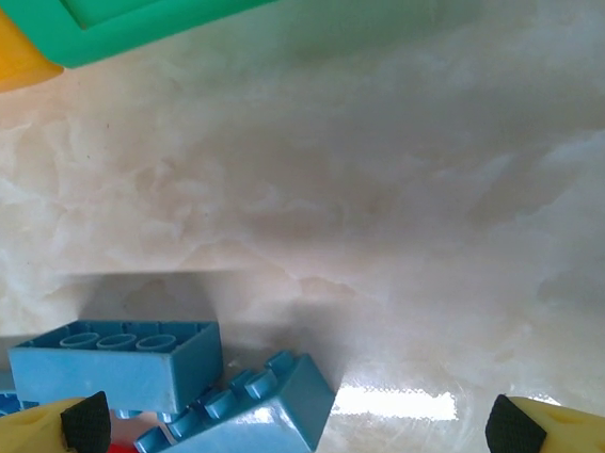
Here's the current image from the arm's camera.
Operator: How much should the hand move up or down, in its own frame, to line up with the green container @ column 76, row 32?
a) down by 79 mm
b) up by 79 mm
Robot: b
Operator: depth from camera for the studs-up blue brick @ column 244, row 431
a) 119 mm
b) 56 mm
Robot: a
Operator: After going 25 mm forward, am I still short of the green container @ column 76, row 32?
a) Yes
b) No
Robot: a
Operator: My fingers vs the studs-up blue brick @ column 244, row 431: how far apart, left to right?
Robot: Left by 14 mm.
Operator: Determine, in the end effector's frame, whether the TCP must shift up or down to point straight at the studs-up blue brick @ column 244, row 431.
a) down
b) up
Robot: a
